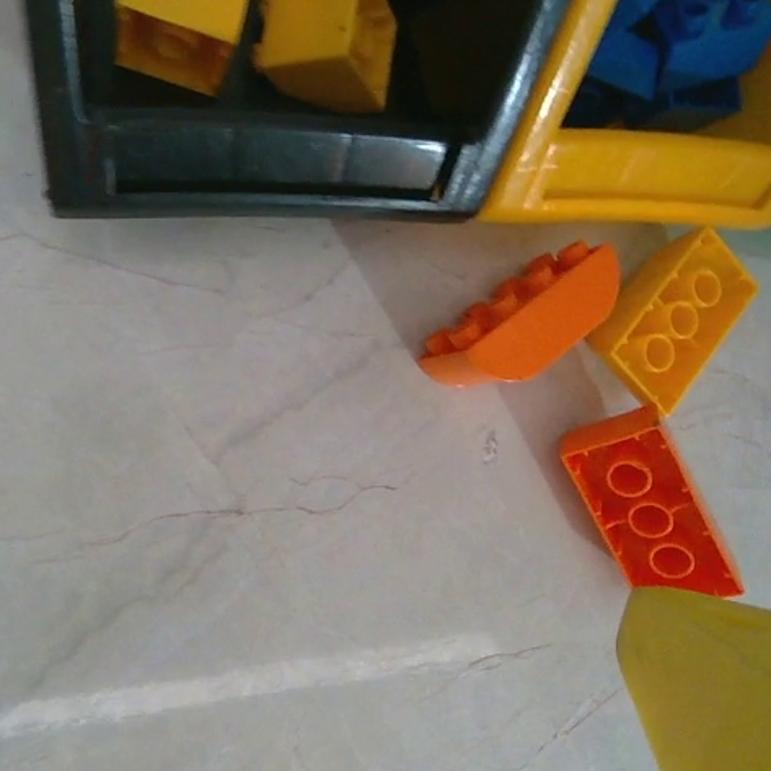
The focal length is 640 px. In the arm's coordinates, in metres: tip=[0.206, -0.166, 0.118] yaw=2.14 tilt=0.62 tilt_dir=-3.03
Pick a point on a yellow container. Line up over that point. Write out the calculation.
Yellow container: at (748, 168)
Where the gripper would land: (191, 531)
Gap right in the picture ≈ 0.167 m
Gap up in the picture ≈ 0.110 m
Picture right, in the arm's axes = (cos(yaw), sin(yaw)) = (cos(2.14), sin(2.14)) = (-0.539, 0.842)
Picture up, in the arm's axes = (-sin(yaw), cos(yaw)) = (-0.842, -0.539)
Move = gap right * picture right + gap up * picture up = 0.167 * (-0.539, 0.842) + 0.110 * (-0.842, -0.539) = (-0.183, 0.081) m
Target = tip + move = (0.206, -0.166) + (-0.183, 0.081) = (0.023, -0.085) m
Length of the move = sqrt((-0.183)^2 + 0.081^2) = 0.200 m
Lined up before moving (within 0.02 m)? 0.200 >= 0.02, so no
